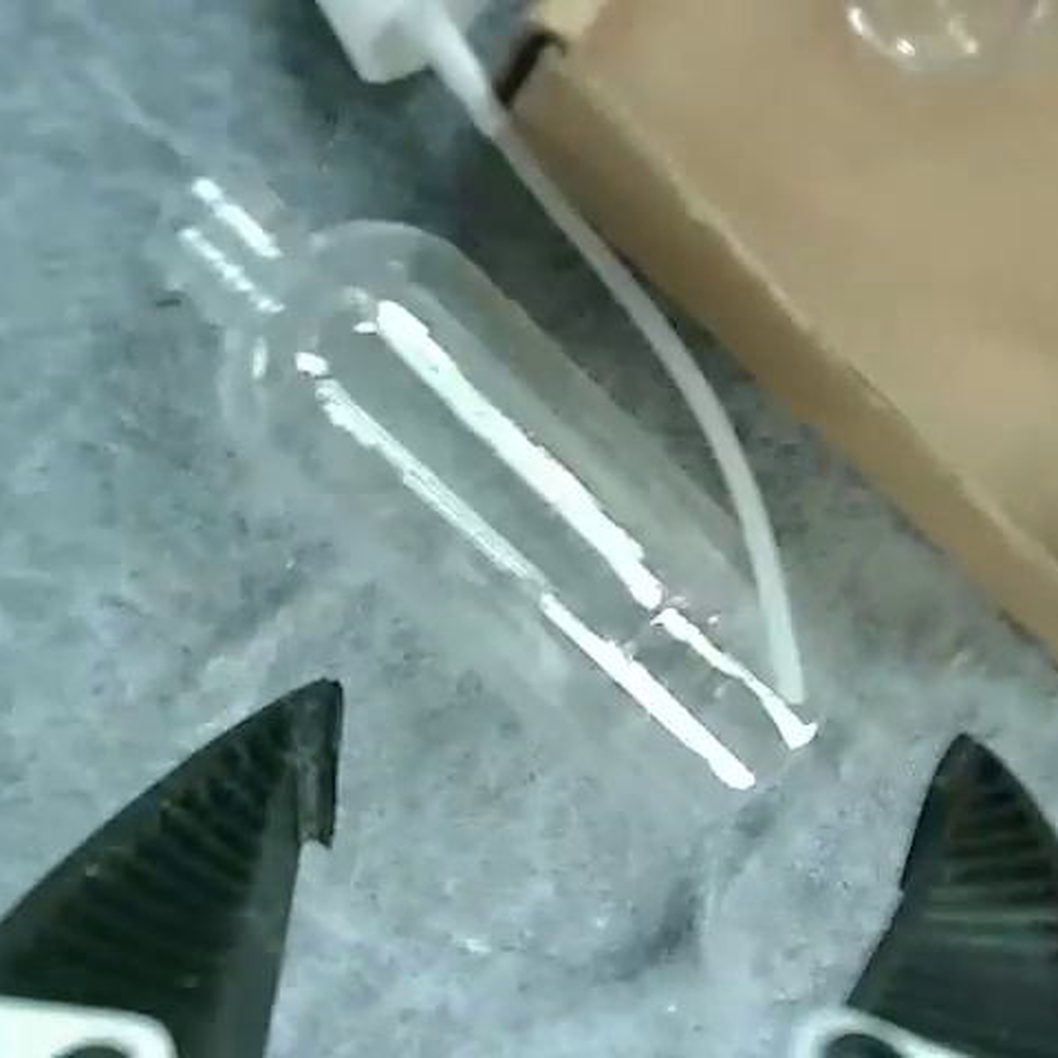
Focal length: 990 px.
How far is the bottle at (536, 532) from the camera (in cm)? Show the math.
True span ≈ 13.8 cm
Edge pixels: (186, 190), (779, 769)
Apparent span = sqrt((779 - 186)^2 + (769 - 190)^2) = 829 px
Distance from the camera = focal length * true span / apparent span = 990 * 13.8 / 829 = 16.5 cm
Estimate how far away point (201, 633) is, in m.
0.163
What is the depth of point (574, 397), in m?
0.162
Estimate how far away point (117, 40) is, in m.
0.148
